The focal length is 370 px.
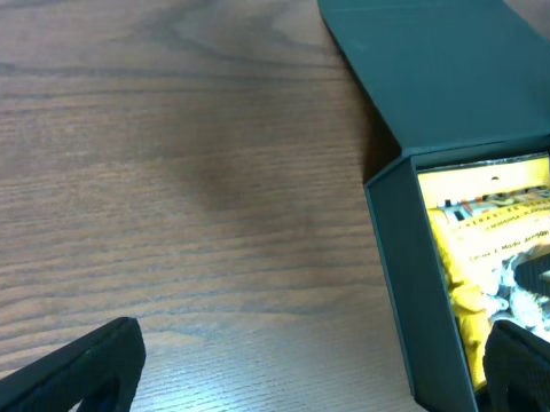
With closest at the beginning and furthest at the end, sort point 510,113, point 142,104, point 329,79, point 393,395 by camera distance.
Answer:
point 510,113
point 393,395
point 142,104
point 329,79

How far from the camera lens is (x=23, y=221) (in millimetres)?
285

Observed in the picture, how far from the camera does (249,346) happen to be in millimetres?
283

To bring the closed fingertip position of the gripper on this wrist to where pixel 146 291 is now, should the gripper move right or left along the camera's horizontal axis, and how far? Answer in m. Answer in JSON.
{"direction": "left", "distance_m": 0.103}

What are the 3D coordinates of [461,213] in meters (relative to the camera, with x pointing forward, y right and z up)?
(0.258, 0.135, -0.005)

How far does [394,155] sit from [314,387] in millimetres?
205

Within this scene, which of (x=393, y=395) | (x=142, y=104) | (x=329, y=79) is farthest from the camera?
(x=329, y=79)

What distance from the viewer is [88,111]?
305mm

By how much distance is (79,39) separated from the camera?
0.316 m

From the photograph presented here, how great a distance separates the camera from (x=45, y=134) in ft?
0.979

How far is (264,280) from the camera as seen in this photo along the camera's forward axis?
0.963ft

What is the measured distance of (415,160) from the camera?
0.247m

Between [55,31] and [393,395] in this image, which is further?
[55,31]

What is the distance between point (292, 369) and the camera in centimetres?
28.3

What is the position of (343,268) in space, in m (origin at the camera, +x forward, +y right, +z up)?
(0.301, 0.056, -0.051)

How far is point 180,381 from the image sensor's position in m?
0.275

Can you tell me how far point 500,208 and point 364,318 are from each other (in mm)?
133

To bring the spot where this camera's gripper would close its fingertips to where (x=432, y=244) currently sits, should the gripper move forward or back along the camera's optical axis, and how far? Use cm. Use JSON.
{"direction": "forward", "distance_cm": 13.7}

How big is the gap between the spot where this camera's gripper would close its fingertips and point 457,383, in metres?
0.188

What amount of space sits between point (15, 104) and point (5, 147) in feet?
0.112

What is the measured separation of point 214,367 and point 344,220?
0.497 ft

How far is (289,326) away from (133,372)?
0.204m

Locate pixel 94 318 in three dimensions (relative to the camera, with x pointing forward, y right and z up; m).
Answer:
(0.277, -0.128, -0.081)

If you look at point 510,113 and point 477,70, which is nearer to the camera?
point 510,113

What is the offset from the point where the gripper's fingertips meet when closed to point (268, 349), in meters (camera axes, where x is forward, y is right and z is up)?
(0.190, -0.013, -0.076)

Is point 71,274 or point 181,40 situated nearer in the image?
point 71,274

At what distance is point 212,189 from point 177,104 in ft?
0.252
